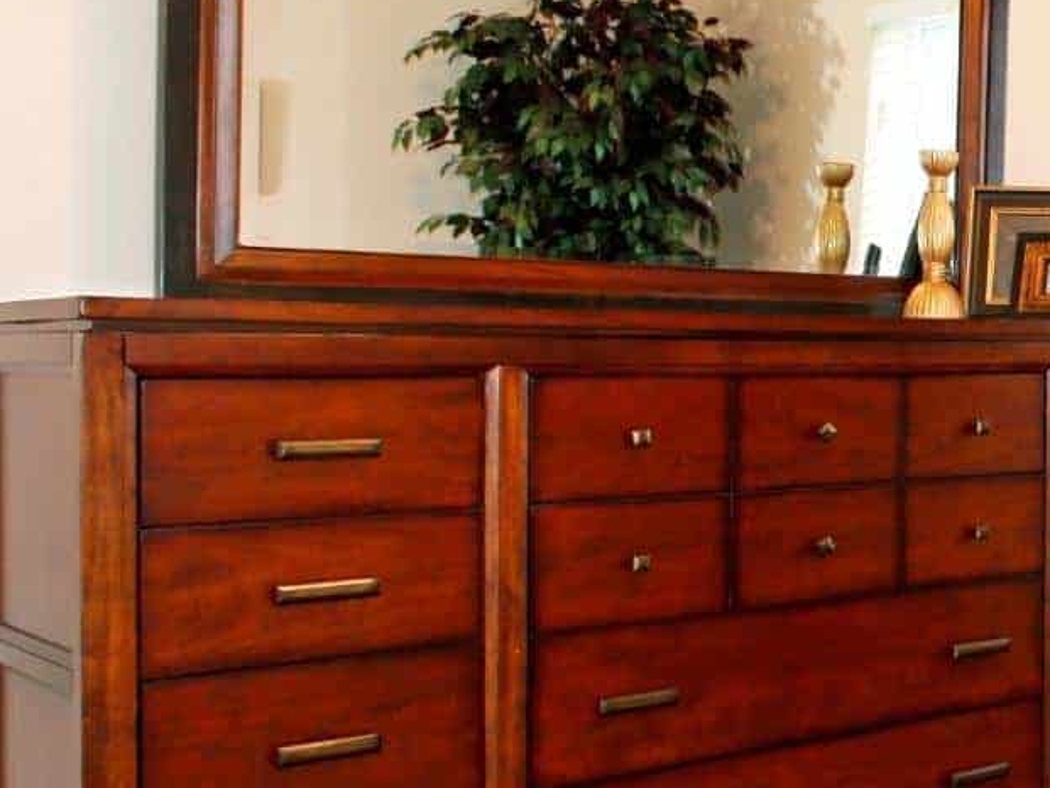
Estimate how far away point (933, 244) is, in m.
3.16
